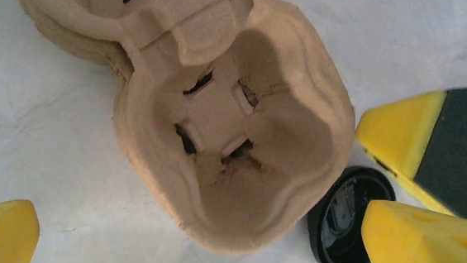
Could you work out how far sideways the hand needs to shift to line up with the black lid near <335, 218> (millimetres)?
Right: 113 mm

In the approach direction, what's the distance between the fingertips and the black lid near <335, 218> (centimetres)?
12.6 cm

